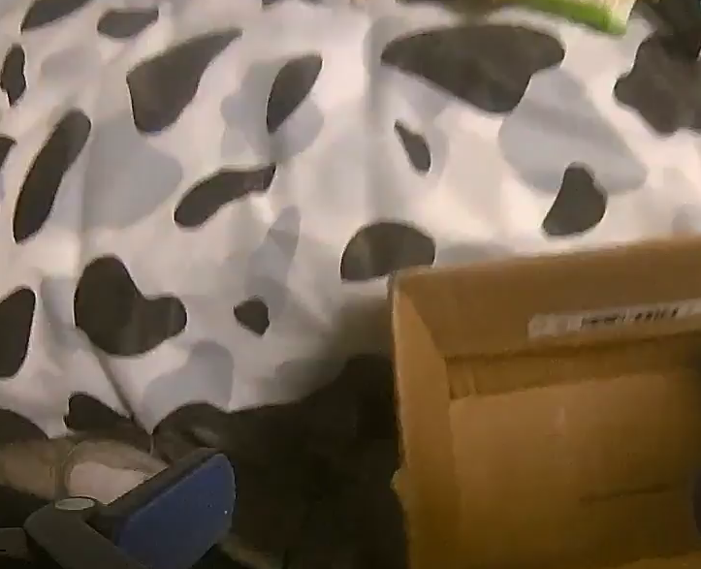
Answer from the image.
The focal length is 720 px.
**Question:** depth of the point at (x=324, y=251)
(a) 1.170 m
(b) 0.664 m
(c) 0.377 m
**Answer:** c

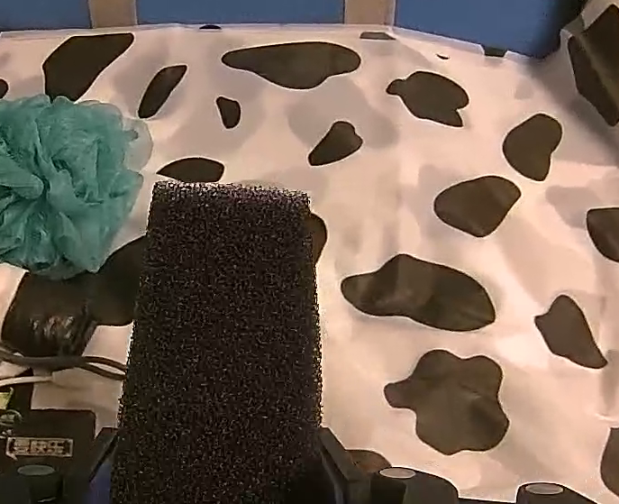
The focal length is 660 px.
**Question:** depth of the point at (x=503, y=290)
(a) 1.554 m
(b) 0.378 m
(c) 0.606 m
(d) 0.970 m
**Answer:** b

